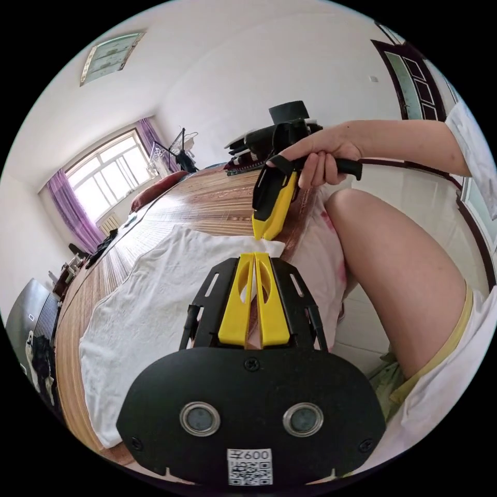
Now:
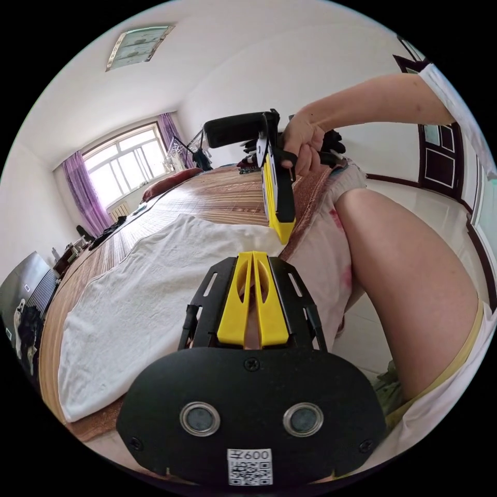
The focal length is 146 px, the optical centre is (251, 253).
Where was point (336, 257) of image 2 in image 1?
[330, 257]
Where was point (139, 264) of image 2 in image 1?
[144, 283]
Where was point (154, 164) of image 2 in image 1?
[137, 171]
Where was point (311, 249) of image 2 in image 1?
[308, 255]
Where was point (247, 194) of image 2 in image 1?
[239, 202]
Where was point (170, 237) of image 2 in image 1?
[170, 253]
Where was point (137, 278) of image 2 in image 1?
[146, 298]
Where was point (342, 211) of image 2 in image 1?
[333, 212]
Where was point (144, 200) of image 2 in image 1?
[133, 210]
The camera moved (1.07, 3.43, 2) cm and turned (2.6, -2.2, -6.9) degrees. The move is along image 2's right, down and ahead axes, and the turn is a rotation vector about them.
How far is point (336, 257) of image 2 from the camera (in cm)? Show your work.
In image 1: (330, 257)
Lens distortion: too large to triangulate
Estimated depth ≈ 25.1 cm
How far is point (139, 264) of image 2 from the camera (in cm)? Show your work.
In image 1: (144, 283)
Lens distortion: too large to triangulate
Estimated depth ≈ 33.8 cm
